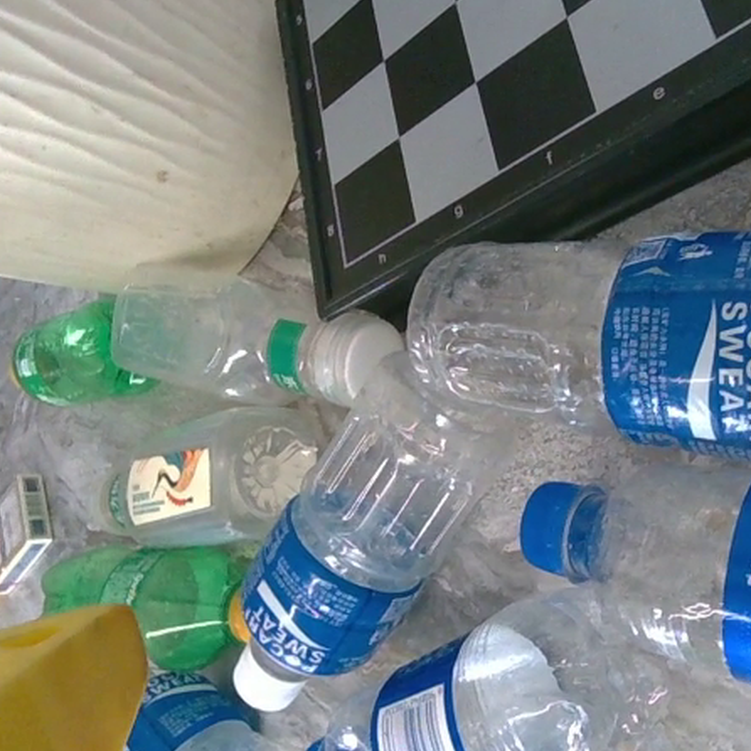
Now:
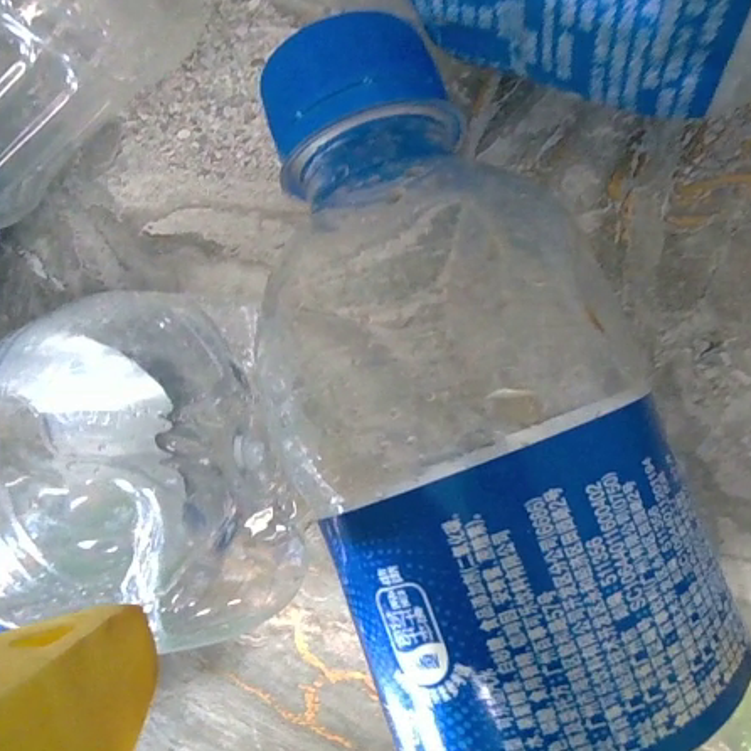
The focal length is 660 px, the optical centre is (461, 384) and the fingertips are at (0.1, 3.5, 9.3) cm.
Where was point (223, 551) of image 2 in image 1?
[616, 742]
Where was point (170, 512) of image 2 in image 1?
[591, 716]
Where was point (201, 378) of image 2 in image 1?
[580, 640]
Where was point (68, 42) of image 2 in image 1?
[465, 474]
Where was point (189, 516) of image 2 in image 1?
[597, 718]
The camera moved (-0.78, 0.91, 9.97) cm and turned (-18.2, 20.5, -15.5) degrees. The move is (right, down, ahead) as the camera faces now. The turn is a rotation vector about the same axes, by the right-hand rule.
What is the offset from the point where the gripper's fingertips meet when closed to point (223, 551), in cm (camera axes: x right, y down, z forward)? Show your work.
In image 1: (616, 742)
Lens distortion: small
With the camera's turn undone = (616, 742) rotated by (18.2, -20.5, 15.5) degrees = (310, 499)
Shift in x = 310 - 223 = 87 px
Pixels from centre = 310 - 461 = -151 px
Depth = (focal length * move right - pixels from centre * move ahead) / shift = (660 * (-0.78) - (-151) * 9.97) / 87 = (-514.8 - (-1505.47)) / 87 = 990.67 / 87 = 11.4 cm
Right of the camera = (x - centre x) * depth / focal length = (223 - 461) * 11.4 / 660 = -4.1 cm
Down from the camera = (y - centre y) * depth / focal length = (551 - 384) * 11.4 / 660 = 2.9 cm
From the fingertips = (right, down, depth) - fingertips = (-4.1, 2.9, 11.4) - (0.1, 3.5, 9.3) = (-4.2, -0.6, 2.1) cm
Is that point where the fingertips would close? no
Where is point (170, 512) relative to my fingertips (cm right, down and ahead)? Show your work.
In image 1: (591, 716)
Lens distortion: small
With the camera's turn undone = (591, 716) rotated by (18.2, -20.5, 15.5) degrees = (293, 475)
Shift in x = 293 - 170 = 123 px
Pixels from centre = 293 - 461 = -168 px
Depth = (focal length * move right - pixels from centre * move ahead) / shift = (660 * (-0.78) - (-168) * 9.97) / 123 = (-514.8 - (-1674.96)) / 123 = 1160.16 / 123 = 9.4 cm
Right of the camera = (x - centre x) * depth / focal length = (170 - 461) * 9.4 / 660 = -4.1 cm
Down from the camera = (y - centre y) * depth / focal length = (512 - 384) * 9.4 / 660 = 1.8 cm
From the fingertips = (right, down, depth) - fingertips = (-4.1, 1.8, 9.4) - (0.1, 3.5, 9.3) = (-4.2, -1.7, 0.1) cm
Is that point where the fingertips would close? maybe
